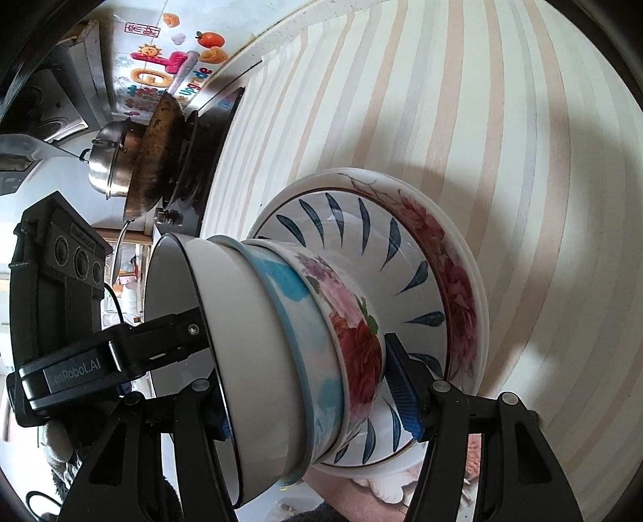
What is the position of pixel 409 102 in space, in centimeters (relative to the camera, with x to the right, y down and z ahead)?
(6.8, -13.0, 14.7)

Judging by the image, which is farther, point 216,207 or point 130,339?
point 216,207

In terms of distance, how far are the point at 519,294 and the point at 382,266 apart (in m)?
0.080

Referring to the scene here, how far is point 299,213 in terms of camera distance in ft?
0.550

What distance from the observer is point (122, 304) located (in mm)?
1047

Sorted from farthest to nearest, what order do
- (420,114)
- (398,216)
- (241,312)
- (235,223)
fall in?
(235,223), (420,114), (398,216), (241,312)

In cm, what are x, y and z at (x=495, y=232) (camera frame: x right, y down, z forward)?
(9.7, -2.3, 11.2)

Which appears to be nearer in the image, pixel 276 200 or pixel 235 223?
pixel 276 200

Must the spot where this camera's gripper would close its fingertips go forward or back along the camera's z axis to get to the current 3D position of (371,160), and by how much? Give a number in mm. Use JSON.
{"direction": "forward", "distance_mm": 42}

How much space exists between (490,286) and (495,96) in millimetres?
126

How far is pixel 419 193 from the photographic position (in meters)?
0.108

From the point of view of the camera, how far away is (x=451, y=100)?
0.407 ft

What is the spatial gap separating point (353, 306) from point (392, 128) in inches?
5.72

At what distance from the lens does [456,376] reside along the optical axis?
0.289ft

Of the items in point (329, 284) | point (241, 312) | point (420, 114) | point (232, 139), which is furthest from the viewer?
point (232, 139)

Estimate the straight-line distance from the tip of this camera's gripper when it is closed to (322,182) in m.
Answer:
0.094

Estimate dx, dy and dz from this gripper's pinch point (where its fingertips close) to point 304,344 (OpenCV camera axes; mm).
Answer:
(-6, -17, -62)

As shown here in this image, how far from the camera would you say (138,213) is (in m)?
0.406

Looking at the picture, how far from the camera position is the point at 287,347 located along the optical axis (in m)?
0.066

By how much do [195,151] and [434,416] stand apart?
0.518 m

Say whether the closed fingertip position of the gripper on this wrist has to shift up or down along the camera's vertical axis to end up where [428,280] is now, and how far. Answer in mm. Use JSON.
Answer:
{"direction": "up", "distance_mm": 33}

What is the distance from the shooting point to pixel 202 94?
0.513 meters

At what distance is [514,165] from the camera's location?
0.100 metres

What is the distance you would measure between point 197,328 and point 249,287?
0.047 meters

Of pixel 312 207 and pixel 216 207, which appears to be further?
pixel 216 207

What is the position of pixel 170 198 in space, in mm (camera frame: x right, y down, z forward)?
(-307, -153, 425)

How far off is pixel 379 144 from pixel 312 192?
70 millimetres
